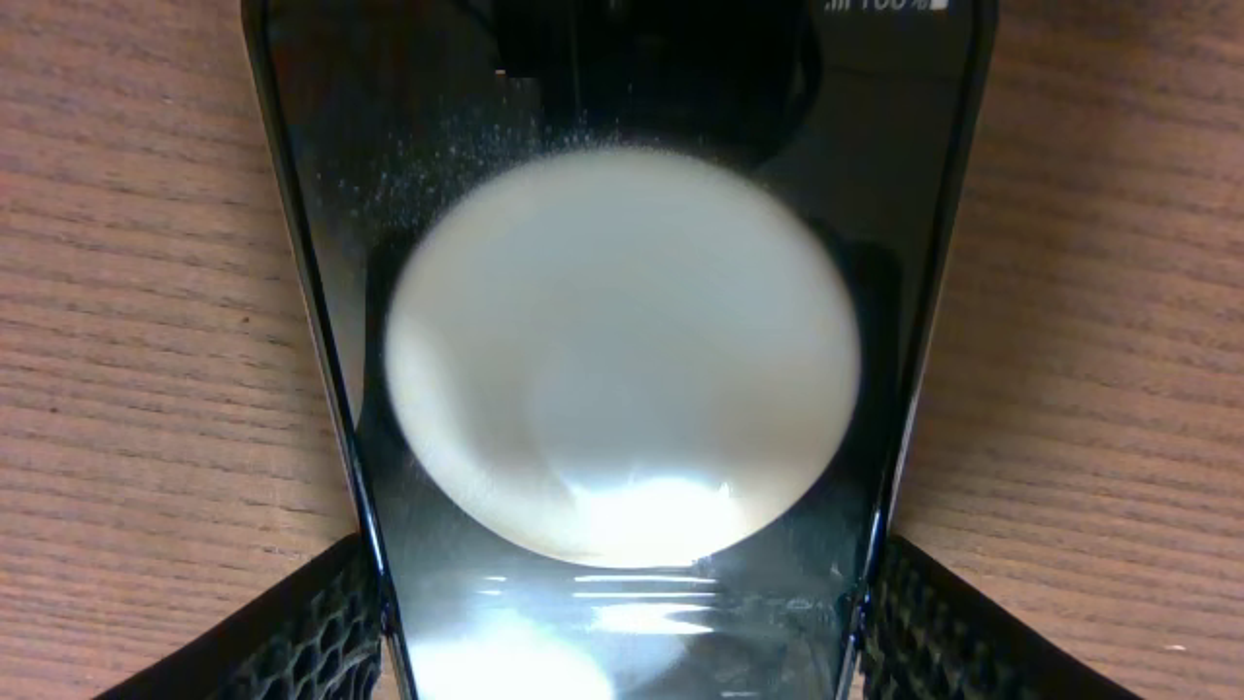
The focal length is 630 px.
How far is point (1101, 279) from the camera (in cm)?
7.7
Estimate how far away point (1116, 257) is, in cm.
7.6
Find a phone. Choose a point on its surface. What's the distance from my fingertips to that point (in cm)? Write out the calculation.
Where the fingertips would meet: pixel (620, 574), depth ≈ 9.5 cm
Phone: pixel (424, 94), depth ≈ 6.2 cm
Ahead = object depth - fingertip depth = 6.2 - 9.5 = -3.3 cm
Right of the fingertips ≈ -1.9 cm
Down from the fingertips ≈ -5.9 cm
Straight-line distance = √(ahead² + right² + down²) = √((-3.3)² + (-1.9)² + (-5.9)²) = 7.0 cm
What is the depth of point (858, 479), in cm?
8.1
